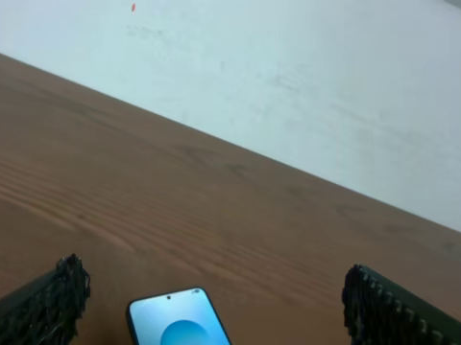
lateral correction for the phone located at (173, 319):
3.4 cm left
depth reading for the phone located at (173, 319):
25.6 cm
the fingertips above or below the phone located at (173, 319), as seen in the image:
above
